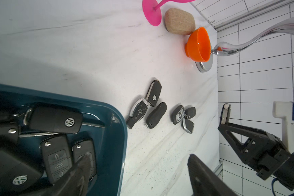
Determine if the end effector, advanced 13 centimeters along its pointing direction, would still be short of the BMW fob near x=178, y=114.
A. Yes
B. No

A

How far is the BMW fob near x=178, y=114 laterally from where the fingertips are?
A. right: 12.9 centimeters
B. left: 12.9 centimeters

A

